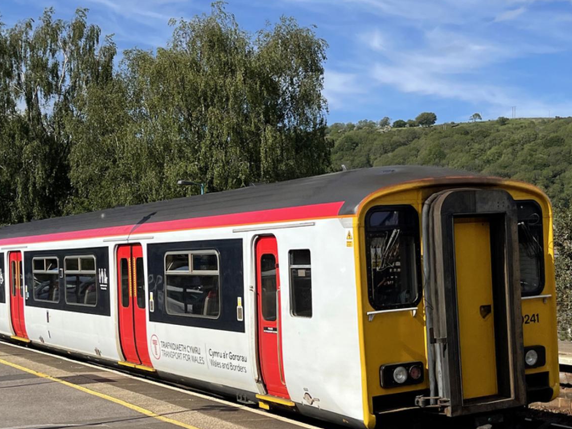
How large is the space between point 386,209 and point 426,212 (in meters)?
0.39

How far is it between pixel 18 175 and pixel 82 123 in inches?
160

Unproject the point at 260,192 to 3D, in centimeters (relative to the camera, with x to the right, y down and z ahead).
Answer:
(-31, -28, 1077)

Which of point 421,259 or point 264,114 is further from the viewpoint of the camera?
point 264,114

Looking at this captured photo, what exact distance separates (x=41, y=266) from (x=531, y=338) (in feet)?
38.8

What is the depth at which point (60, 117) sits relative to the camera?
143 ft

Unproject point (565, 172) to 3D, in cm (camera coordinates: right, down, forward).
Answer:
(2419, -365, 7386)

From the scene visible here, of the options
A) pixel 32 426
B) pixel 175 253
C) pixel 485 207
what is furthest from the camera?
pixel 175 253

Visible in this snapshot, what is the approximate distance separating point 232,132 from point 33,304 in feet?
57.8

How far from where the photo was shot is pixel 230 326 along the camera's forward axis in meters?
10.9

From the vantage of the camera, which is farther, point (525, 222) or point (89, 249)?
point (89, 249)

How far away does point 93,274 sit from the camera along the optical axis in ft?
50.6

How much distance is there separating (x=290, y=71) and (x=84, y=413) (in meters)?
27.7

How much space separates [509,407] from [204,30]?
30.4m

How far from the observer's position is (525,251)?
9.47 meters

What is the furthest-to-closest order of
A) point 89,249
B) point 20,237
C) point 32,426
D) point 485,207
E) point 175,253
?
point 20,237 → point 89,249 → point 175,253 → point 32,426 → point 485,207

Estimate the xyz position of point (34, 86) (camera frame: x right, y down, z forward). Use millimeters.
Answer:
(-12518, -6395, 43264)

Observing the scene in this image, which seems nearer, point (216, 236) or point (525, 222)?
point (525, 222)

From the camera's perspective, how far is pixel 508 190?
9.32m

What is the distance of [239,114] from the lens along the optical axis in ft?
117

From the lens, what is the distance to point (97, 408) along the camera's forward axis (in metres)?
11.4

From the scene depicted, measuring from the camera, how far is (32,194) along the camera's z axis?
42.1 meters

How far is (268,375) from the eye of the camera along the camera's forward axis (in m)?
10.2
